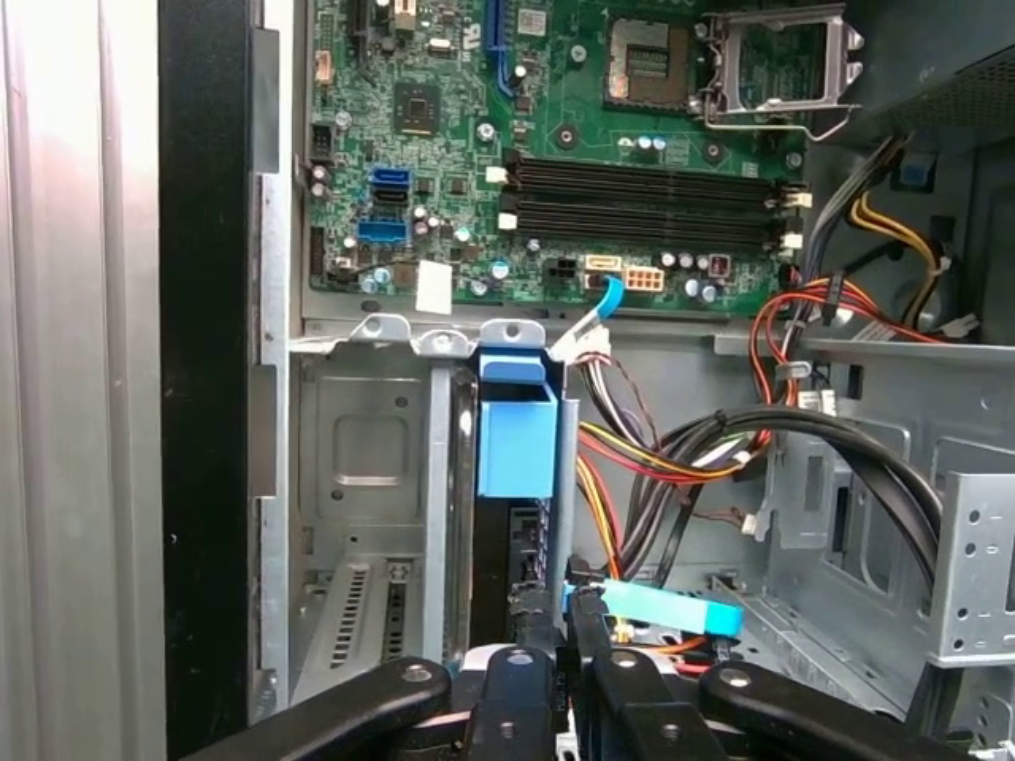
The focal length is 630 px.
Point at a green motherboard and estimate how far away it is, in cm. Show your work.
Location: (519, 143)
Opposite edges: (308, 157), (803, 157)
Apparent size = 803 - 308 = 495 px
Physical size ≈ 25.1 cm
Distance = focal length × physical size / apparent size = 630 × 25.1 / 495 = 31.9 cm
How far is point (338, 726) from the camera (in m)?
0.090
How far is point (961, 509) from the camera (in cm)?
19.0
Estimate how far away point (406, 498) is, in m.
0.333
